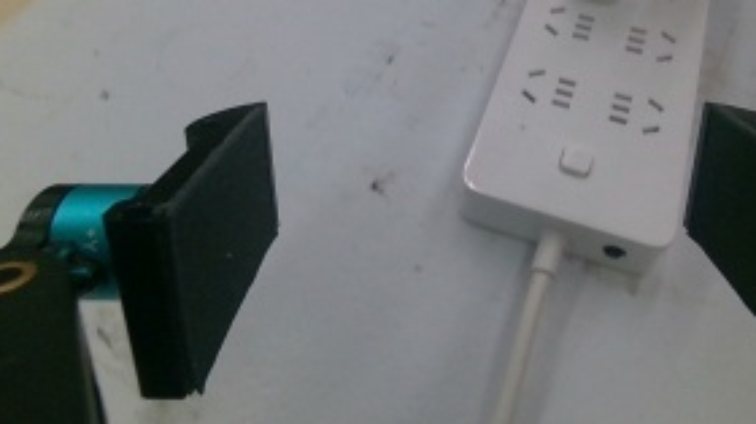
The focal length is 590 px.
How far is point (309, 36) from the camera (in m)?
0.324
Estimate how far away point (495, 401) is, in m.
0.218
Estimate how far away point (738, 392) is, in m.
0.219
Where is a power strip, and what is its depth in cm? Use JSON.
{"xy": [579, 155], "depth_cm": 24.1}
